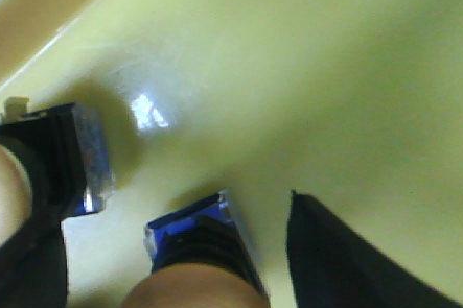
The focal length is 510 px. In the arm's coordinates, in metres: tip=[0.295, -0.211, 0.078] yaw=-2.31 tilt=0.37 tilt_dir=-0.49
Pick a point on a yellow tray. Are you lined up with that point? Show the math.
Yellow tray: at (310, 18)
Where the gripper would land: (201, 189)
Error right in the picture ~ 0.039 m
Error up in the picture ~ 0.058 m
Picture right, in the arm's axes = (cos(yaw), sin(yaw)) = (cos(-2.31), sin(-2.31)) = (-0.674, -0.739)
Picture up, in the arm's axes = (-sin(yaw), cos(yaw)) = (0.739, -0.674)
Move = error right * picture right + error up * picture up = 0.039 * (-0.674, -0.739) + 0.058 * (0.739, -0.674) = (0.017, -0.068) m
Goal = tip + move = (0.295, -0.211) + (0.017, -0.068) = (0.312, -0.279) m
Length of the move = sqrt(0.017**2 + (-0.068)**2) = 0.070 m
Lined up (within 0.02 m)? 0.070 >= 0.02, so no
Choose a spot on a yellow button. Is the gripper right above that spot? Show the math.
Yellow button: at (195, 301)
Where the gripper would land: (201, 189)
Error right in the picture ~ 0.003 m
Error up in the picture ~ -0.011 m
Picture right, in the arm's axes = (cos(yaw), sin(yaw)) = (cos(-2.31), sin(-2.31)) = (-0.674, -0.739)
Picture up, in the arm's axes = (-sin(yaw), cos(yaw)) = (0.739, -0.674)
Move = error right * picture right + error up * picture up = 0.003 * (-0.674, -0.739) + (-0.011) * (0.739, -0.674) = (-0.010, 0.005) m
Goal = tip + move = (0.295, -0.211) + (-0.010, 0.005) = (0.285, -0.206) m
Length of the move = sqrt((-0.010)**2 + 0.005**2) = 0.011 m
Lined up (within 0.02 m)? 0.011 < 0.02, so yes
